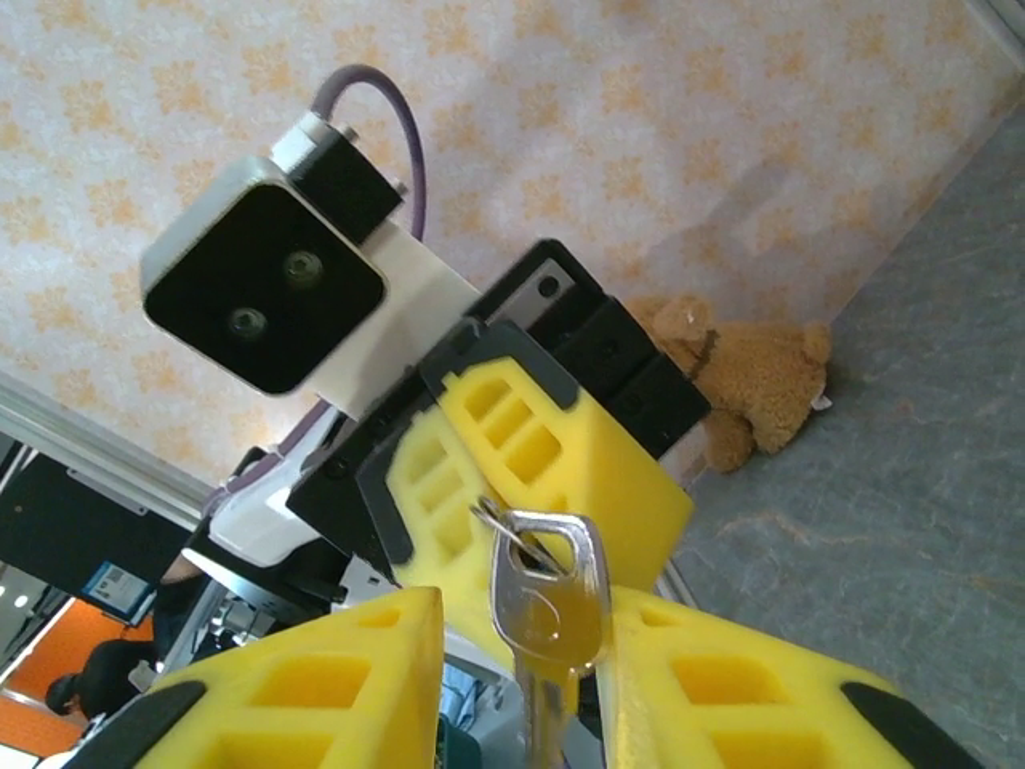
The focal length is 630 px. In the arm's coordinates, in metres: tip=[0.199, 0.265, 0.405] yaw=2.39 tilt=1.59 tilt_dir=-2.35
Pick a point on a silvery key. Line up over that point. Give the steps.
Silvery key: at (556, 596)
Spot straight below the gripper: (521, 614)
Error right in the image ≈ 0.007 m
Error up in the image ≈ -0.002 m
Image right, in the arm's axes = (cos(yaw), sin(yaw)) = (cos(2.39), sin(2.39)) = (-0.731, 0.683)
Image up, in the arm's axes = (-sin(yaw), cos(yaw)) = (-0.683, -0.731)
Move = error right · image right + error up · image up = 0.007 · (-0.731, 0.683) + (-0.002) · (-0.683, -0.731) = (-0.004, 0.006) m
Target = tip + move = (0.199, 0.265) + (-0.004, 0.006) = (0.195, 0.271) m
Length of the move = √((-0.004)² + 0.006²) = 0.007 m
Lined up before moving (within 0.02 m)? 0.007 < 0.02, so yes
